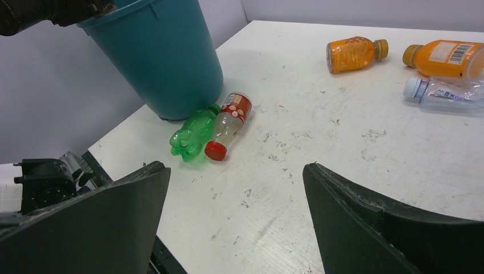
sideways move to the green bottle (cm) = left: 9.2
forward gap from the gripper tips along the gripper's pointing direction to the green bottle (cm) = 21.1
